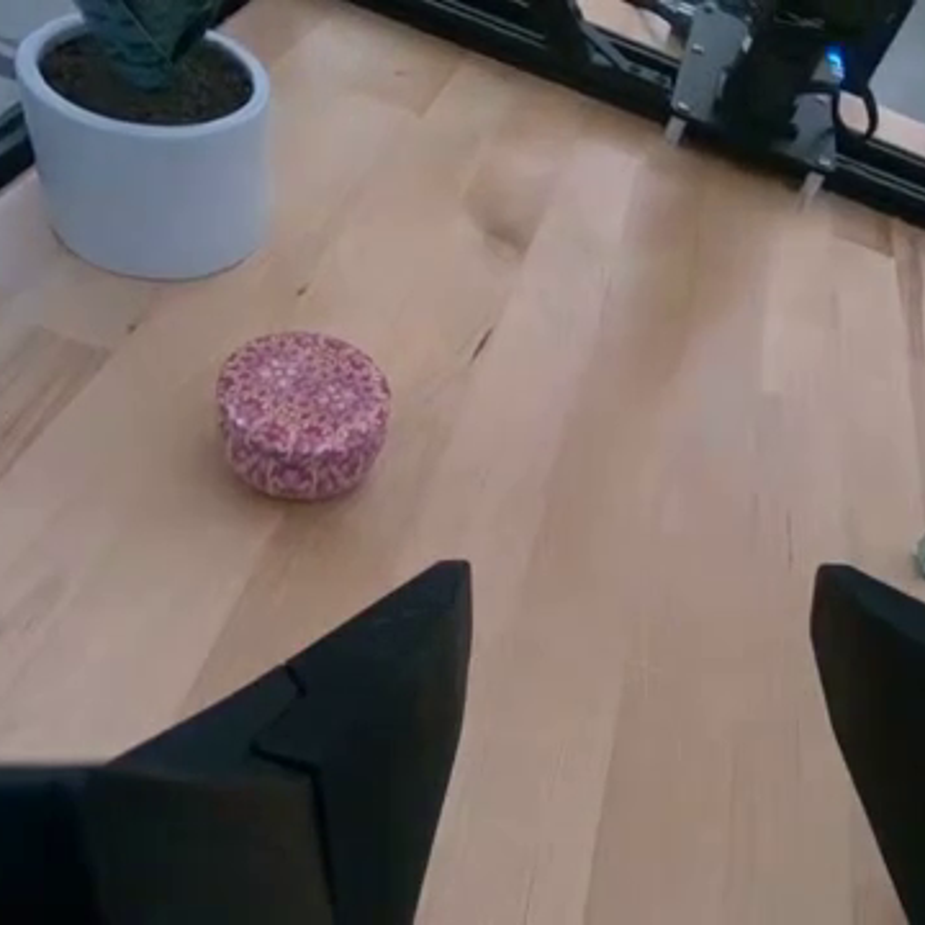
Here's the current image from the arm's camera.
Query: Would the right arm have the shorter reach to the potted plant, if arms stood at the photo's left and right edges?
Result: No.
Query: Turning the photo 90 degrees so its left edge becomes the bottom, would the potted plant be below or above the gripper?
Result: Below.
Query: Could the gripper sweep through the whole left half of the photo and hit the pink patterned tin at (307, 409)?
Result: Yes.
